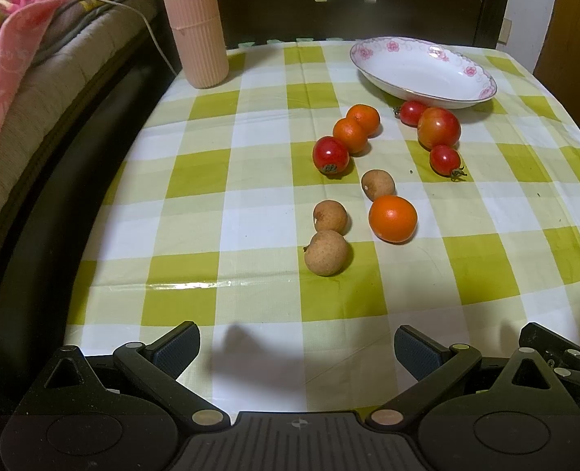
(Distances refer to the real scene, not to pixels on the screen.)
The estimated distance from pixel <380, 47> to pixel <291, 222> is 30 centimetres.
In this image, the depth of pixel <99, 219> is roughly 24 centimetres.
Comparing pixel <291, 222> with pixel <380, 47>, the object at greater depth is pixel <380, 47>.
